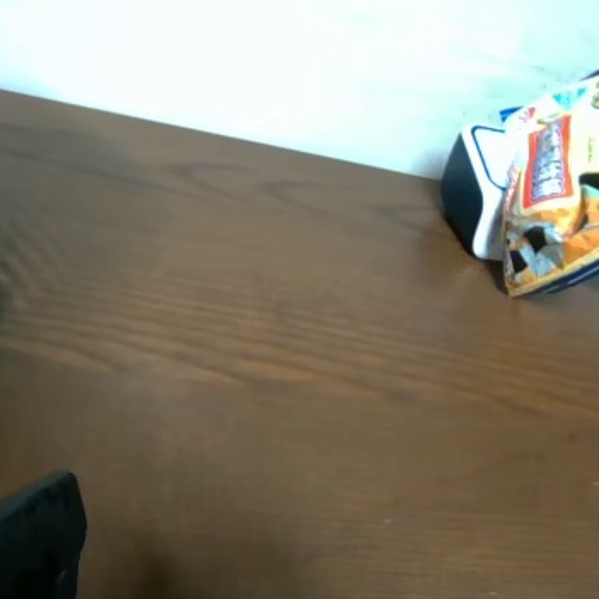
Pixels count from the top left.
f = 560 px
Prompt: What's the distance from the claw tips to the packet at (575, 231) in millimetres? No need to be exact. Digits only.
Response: 402

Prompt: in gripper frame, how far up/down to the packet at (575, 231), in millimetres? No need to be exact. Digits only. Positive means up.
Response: -65

